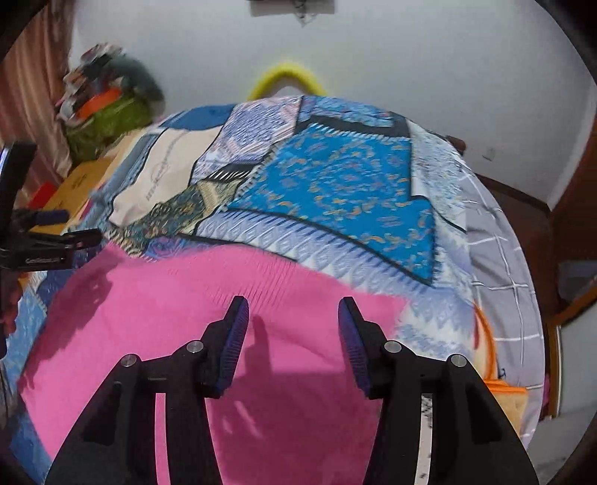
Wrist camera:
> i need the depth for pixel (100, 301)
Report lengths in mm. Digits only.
176
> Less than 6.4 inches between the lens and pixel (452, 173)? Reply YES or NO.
NO
